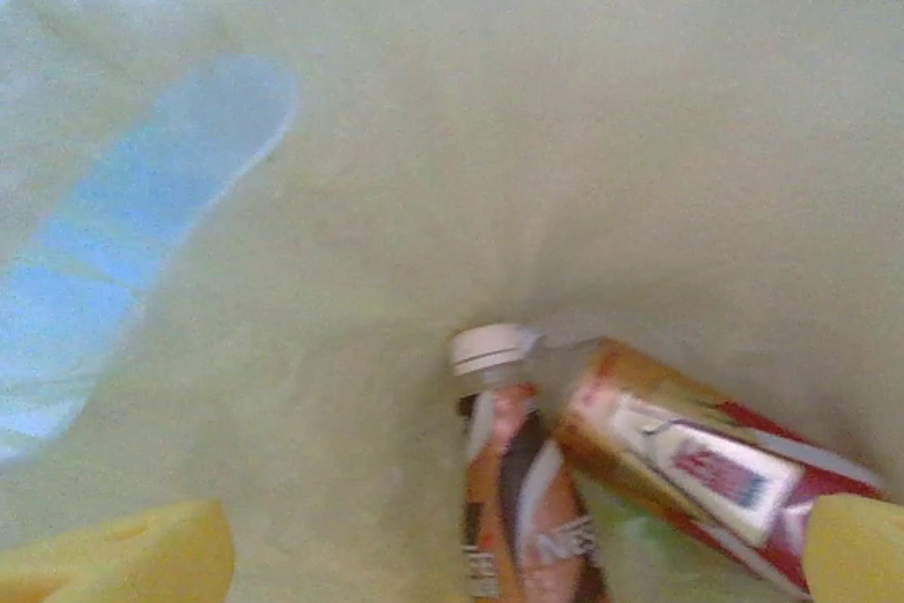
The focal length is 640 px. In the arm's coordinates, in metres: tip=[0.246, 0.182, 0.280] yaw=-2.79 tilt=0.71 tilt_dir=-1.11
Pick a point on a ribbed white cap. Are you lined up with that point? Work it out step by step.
Ribbed white cap: pixel (490, 345)
Going straight down, the gripper lands at: (558, 479)
Gap right in the image ~ -0.032 m
Gap up in the image ~ 0.063 m
Image right, in the arm's axes = (cos(yaw), sin(yaw)) = (cos(-2.79), sin(-2.79)) = (-0.939, -0.344)
Image up, in the arm's axes = (-sin(yaw), cos(yaw)) = (0.344, -0.939)
Move = gap right * image right + gap up * image up = -0.032 * (-0.939, -0.344) + 0.063 * (0.344, -0.939) = (0.052, -0.048) m
Goal = tip + move = (0.246, 0.182) + (0.052, -0.048) = (0.298, 0.134) m
Length of the move = sqrt(0.052**2 + (-0.048)**2) = 0.071 m
Lined up (within 0.02 m)? 0.071 >= 0.02, so no
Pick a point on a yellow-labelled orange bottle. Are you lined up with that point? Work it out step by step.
Yellow-labelled orange bottle: pixel (529, 535)
Going straight down, the gripper lands at: (558, 479)
Gap right in the image ~ -0.013 m
Gap up in the image ~ -0.023 m
Image right, in the arm's axes = (cos(yaw), sin(yaw)) = (cos(-2.79), sin(-2.79)) = (-0.939, -0.344)
Image up, in the arm's axes = (-sin(yaw), cos(yaw)) = (0.344, -0.939)
Move = gap right * image right + gap up * image up = -0.013 * (-0.939, -0.344) + (-0.023) * (0.344, -0.939) = (0.004, 0.026) m
Goal = tip + move = (0.246, 0.182) + (0.004, 0.026) = (0.250, 0.208) m
Length of the move = sqrt(0.004**2 + 0.026**2) = 0.026 m
Lined up (within 0.02 m)? 0.026 >= 0.02, so no
